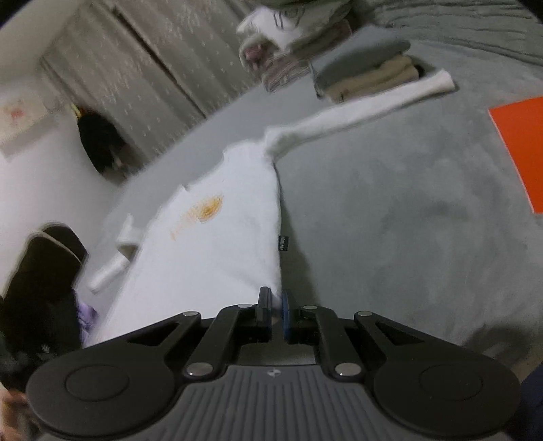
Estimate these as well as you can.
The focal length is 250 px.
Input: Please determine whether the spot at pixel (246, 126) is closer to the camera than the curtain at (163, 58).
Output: Yes
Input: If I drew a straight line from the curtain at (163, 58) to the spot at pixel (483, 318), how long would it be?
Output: Around 2841 mm.
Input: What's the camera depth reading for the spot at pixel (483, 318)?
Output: 103 mm.
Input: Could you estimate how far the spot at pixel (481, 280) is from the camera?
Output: Looks like 117 mm.
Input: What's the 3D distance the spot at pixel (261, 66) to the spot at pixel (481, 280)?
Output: approx 1075 mm
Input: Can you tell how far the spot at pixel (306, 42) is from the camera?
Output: Estimated at 719 mm.
